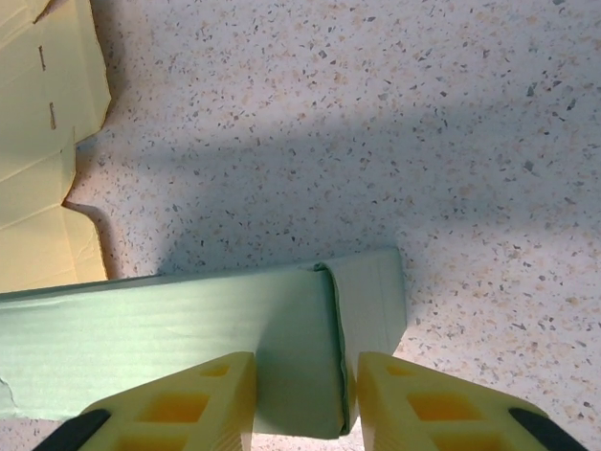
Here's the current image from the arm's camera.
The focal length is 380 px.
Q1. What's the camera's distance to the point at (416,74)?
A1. 17.5 cm

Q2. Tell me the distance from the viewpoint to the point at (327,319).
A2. 8.6 cm

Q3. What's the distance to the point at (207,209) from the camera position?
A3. 22.2 cm

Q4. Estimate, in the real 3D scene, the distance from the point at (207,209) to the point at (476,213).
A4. 14.5 cm

